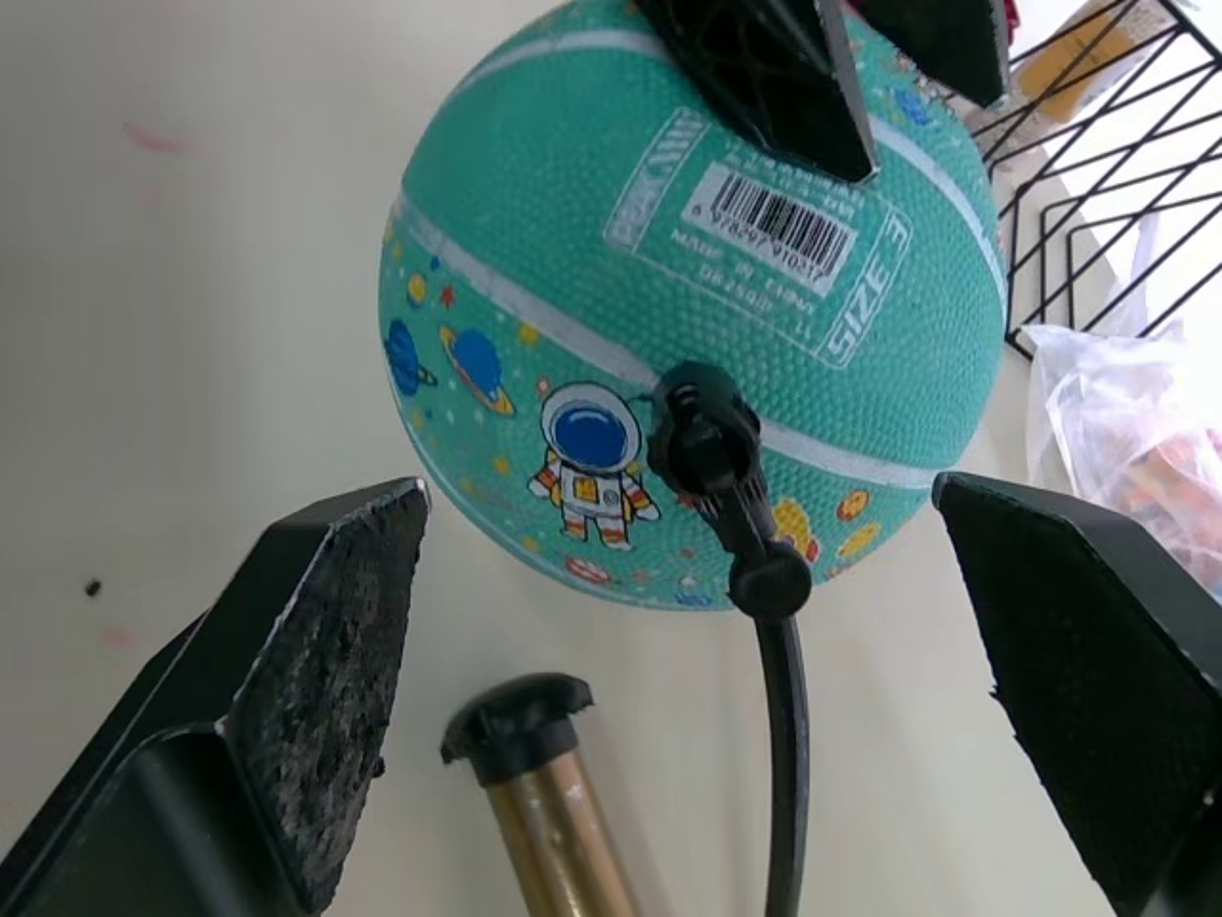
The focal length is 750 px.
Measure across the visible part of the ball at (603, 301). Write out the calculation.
Physical size ~ 13.8 cm
Opposite edges: (381, 288), (1001, 325)
Apparent size = sqrt((1001 - 381)**2 + (325 - 288)**2) = 621 px
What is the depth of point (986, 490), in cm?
9.1
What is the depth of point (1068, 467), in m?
0.399
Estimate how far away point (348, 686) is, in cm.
7.5
